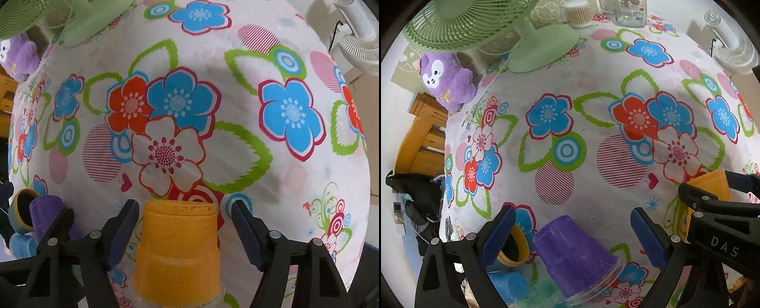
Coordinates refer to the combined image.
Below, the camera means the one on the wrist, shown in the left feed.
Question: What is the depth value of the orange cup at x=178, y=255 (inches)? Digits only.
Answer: 3.2

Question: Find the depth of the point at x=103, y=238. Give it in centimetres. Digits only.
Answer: 6.6

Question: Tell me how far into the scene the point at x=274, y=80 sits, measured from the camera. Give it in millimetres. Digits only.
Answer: 137

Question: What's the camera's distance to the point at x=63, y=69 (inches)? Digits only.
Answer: 7.4

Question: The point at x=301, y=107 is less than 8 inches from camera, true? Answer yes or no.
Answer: yes

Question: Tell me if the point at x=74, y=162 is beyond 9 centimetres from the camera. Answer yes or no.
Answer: yes

